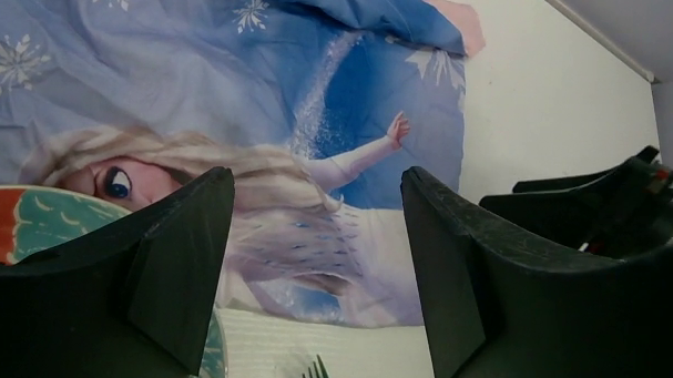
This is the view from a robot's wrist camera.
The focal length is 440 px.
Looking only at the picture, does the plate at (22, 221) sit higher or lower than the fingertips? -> In the picture, the plate at (22, 221) appears lower than the fingertips.
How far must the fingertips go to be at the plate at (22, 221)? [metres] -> My estimate: 0.176 m.
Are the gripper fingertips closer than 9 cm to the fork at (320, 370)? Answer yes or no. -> No
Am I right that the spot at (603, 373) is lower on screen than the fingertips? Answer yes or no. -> Yes.
